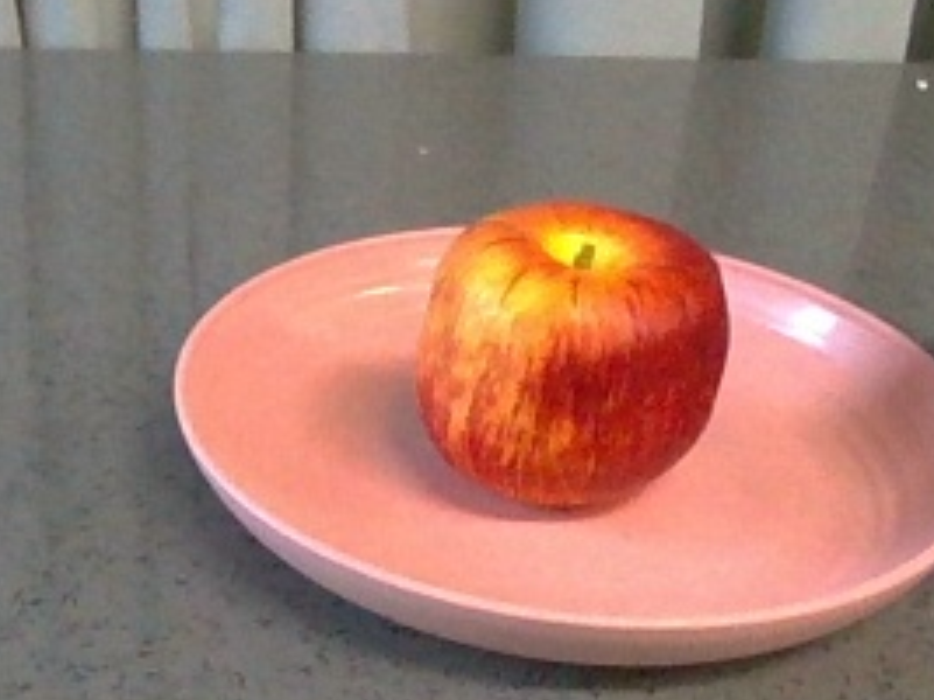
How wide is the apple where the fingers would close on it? 6.7 centimetres
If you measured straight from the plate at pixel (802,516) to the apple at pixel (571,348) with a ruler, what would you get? 8.2 centimetres
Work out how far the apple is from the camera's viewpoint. 29.5 centimetres
